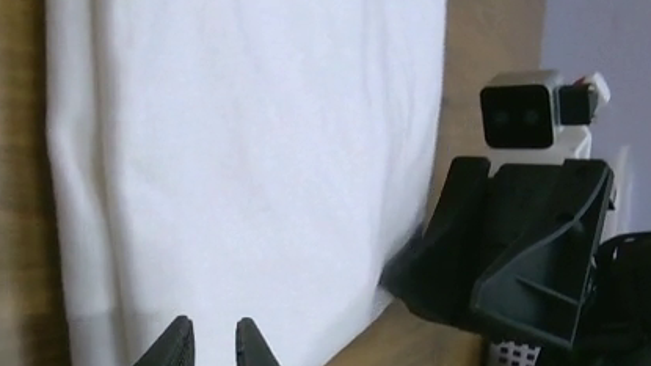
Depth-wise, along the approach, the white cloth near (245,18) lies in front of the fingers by 9.2 cm.
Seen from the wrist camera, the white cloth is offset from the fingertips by 0.9 cm to the right.
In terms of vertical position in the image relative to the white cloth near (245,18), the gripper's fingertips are further down.
